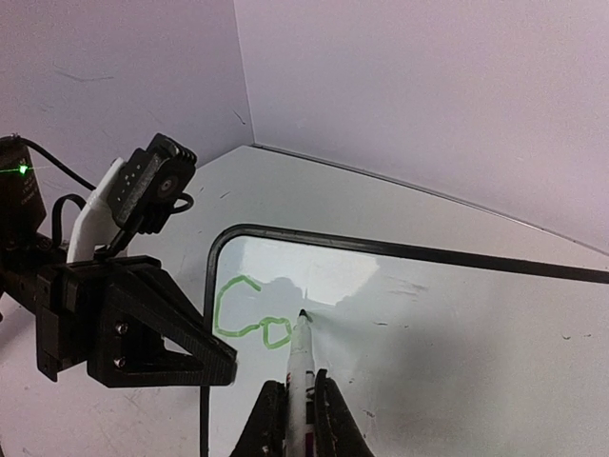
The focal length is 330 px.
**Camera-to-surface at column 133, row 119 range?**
22.1 inches

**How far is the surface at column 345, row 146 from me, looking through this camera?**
26.0 inches

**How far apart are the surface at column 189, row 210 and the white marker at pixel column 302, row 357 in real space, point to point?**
19.7 inches

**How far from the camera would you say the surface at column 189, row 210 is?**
22.0 inches

